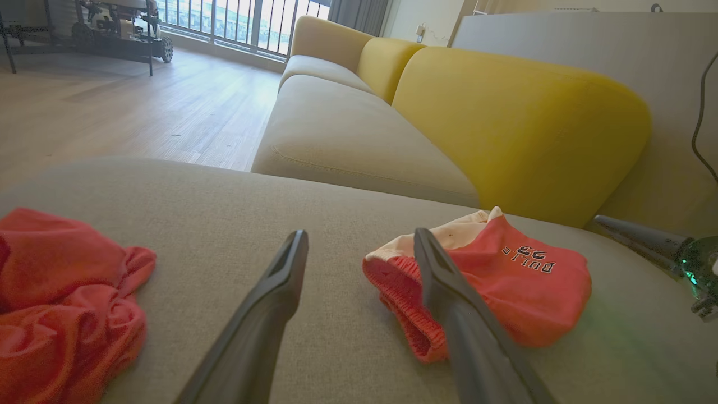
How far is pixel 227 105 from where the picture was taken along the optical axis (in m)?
1.820

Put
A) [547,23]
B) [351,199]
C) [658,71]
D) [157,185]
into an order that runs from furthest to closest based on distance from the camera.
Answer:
[547,23]
[658,71]
[351,199]
[157,185]

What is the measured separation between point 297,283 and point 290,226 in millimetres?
220

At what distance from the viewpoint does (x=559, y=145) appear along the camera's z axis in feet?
2.063

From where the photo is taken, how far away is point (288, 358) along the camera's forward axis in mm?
182

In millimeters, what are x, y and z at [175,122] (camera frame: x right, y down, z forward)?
(-931, -464, 1363)

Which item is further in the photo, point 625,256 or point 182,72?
point 182,72

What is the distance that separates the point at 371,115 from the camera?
101.4 centimetres

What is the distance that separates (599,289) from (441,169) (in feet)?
1.465

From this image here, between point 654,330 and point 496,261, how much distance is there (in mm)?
237

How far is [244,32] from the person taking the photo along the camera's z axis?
3.278 metres

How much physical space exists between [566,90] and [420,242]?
74.2 cm

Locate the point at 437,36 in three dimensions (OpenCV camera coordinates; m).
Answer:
(0.537, -1.218, 1.854)

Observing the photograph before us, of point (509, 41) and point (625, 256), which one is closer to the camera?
point (625, 256)

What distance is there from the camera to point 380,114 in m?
1.080

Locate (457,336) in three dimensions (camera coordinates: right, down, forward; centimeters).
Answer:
(2.5, 3.2, 7.0)

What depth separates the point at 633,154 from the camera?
655mm

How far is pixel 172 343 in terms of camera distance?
0.170 m

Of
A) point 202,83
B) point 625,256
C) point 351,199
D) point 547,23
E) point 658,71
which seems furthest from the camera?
point 202,83

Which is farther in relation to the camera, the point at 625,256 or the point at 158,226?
the point at 625,256

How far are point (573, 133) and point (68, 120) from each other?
5.884 feet

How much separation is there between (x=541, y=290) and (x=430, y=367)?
0.480 feet

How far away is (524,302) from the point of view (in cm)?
24.2
